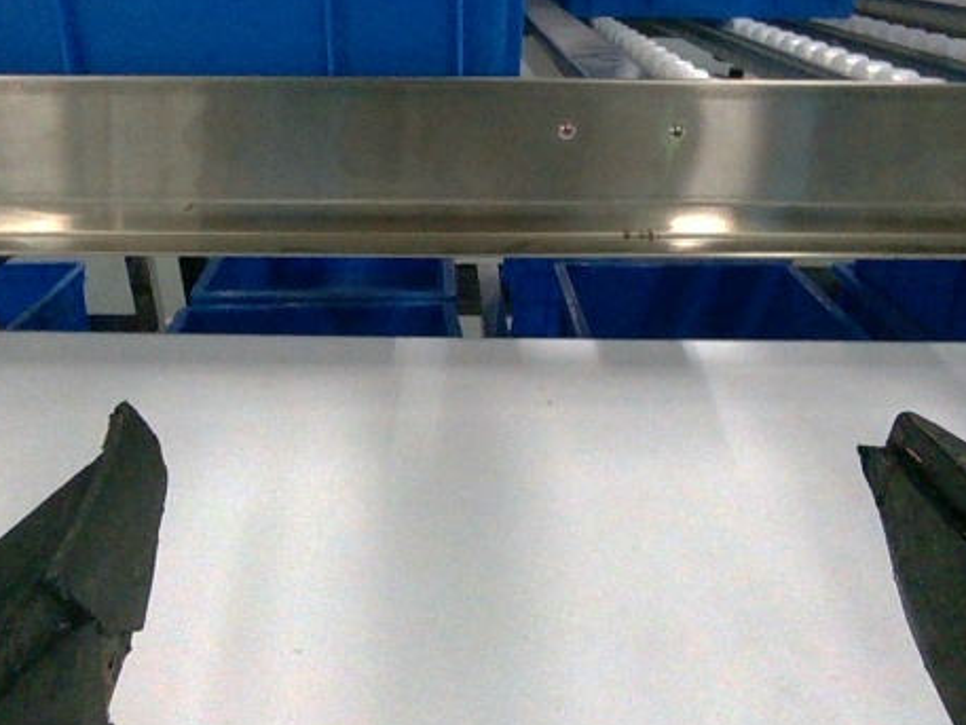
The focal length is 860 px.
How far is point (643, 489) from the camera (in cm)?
44.2
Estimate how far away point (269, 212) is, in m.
0.474
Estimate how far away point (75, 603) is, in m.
0.078
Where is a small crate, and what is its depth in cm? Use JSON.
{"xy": [337, 318], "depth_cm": 109.3}
